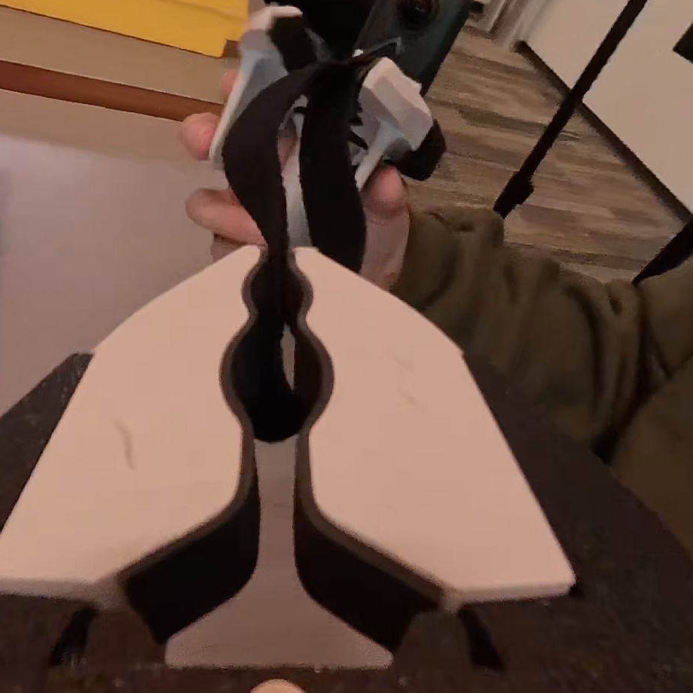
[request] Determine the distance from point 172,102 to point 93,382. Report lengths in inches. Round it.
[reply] approx 22 inches
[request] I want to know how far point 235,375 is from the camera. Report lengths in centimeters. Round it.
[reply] 9 centimeters from the camera.
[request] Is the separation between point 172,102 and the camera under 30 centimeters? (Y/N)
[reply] N
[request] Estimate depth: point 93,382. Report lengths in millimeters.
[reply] That's 86 millimeters.
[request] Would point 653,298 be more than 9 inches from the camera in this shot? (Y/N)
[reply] Y
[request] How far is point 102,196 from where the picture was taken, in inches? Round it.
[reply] About 18 inches.
